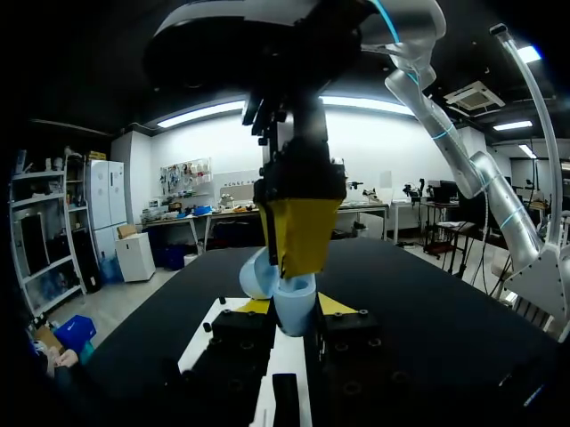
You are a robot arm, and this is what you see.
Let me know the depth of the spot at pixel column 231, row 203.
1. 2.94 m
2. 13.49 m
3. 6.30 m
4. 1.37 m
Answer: 1
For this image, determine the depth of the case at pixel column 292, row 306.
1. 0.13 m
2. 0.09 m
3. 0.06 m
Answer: 2
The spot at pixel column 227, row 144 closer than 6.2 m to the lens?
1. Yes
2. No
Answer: 1
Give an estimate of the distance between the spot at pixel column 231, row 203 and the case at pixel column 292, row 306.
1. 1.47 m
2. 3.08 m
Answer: 2
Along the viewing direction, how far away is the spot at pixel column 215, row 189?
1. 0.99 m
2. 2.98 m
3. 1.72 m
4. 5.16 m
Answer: 2
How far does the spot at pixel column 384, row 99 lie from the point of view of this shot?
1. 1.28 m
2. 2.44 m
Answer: 2
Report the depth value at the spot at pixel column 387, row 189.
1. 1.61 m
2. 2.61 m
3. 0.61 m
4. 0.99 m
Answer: 2
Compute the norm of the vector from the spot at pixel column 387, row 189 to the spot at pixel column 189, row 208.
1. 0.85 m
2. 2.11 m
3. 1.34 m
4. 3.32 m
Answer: 4
